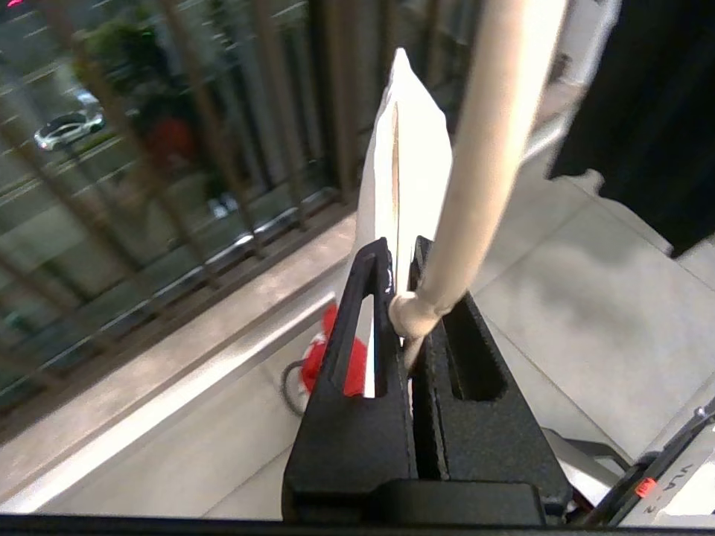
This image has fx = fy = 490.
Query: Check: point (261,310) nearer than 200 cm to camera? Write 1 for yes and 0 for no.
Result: 1
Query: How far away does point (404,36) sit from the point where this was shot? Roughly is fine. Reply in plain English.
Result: About 104 cm from the camera.
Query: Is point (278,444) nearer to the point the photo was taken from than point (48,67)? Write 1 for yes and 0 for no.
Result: 0
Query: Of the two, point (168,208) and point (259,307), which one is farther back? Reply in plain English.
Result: I think point (259,307).
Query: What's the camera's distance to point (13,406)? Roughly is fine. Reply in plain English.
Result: Around 106 cm.
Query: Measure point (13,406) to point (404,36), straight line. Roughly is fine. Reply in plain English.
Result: Roughly 117 cm in a straight line.
